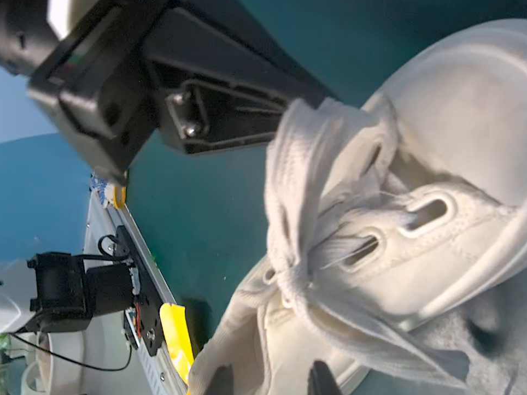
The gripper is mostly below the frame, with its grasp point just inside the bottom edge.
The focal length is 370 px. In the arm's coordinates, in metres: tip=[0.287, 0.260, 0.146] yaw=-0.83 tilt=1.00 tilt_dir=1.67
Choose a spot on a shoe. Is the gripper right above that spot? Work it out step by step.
Shoe: at (422, 192)
Where the gripper would land: (432, 312)
Error right in the picture ≈ 0.004 m
Error up in the picture ≈ 0.047 m
Picture right, in the arm's axes = (cos(yaw), sin(yaw)) = (cos(-0.83), sin(-0.83)) = (0.675, -0.738)
Picture up, in the arm's axes = (-sin(yaw), cos(yaw)) = (0.738, 0.675)
Move = error right * picture right + error up * picture up = 0.004 * (0.675, -0.738) + 0.047 * (0.738, 0.675) = (0.037, 0.029) m
New position = tip + move = (0.287, 0.260) + (0.037, 0.029) = (0.324, 0.289) m
Length of the move = sqrt(0.037^2 + 0.029^2) = 0.047 m
Lined up (within 0.02 m)? 0.047 >= 0.02, so no
